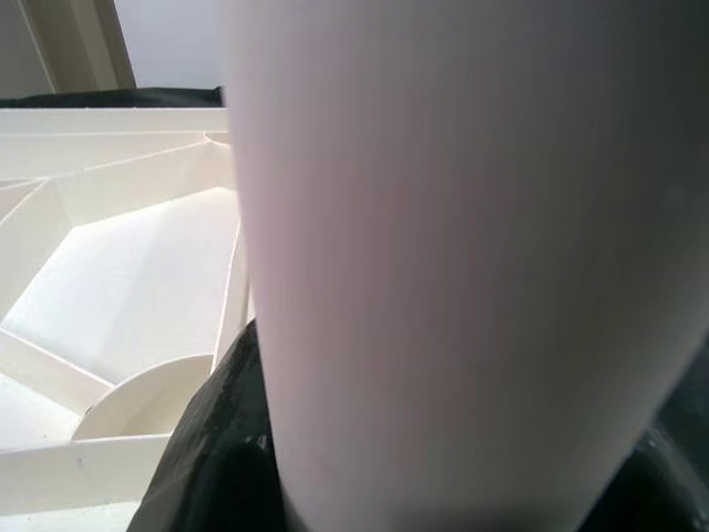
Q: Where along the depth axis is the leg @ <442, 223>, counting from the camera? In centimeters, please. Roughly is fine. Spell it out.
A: four centimetres
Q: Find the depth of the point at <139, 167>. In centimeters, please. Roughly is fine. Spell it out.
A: twenty-five centimetres
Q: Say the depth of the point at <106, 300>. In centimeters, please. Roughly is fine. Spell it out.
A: nineteen centimetres
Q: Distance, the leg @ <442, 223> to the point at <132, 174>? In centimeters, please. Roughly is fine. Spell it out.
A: twenty-five centimetres
